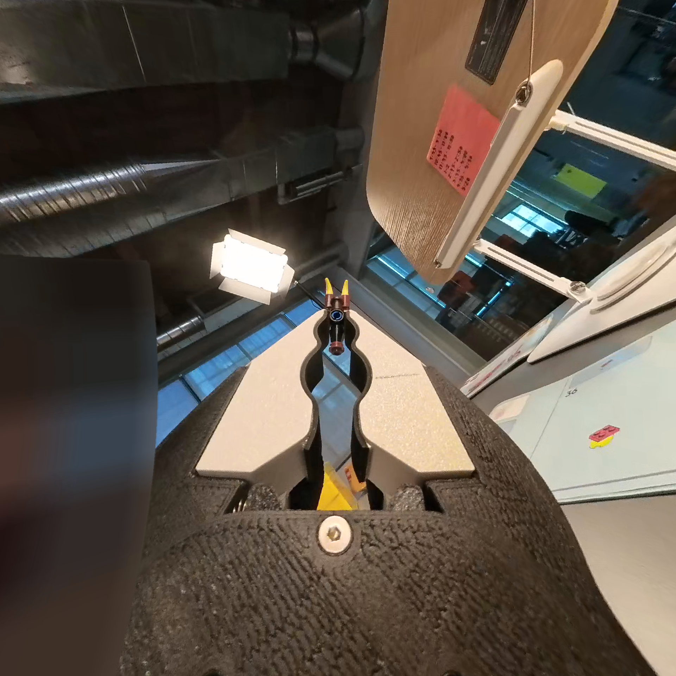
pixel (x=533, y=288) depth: 399.4cm
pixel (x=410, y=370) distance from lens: 9.4cm
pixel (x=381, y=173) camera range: 44.4cm
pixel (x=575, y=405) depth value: 17.9cm
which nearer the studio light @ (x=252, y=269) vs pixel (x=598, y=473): pixel (x=598, y=473)
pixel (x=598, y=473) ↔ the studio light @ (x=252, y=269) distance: 130.3cm
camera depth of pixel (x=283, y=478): 6.9cm
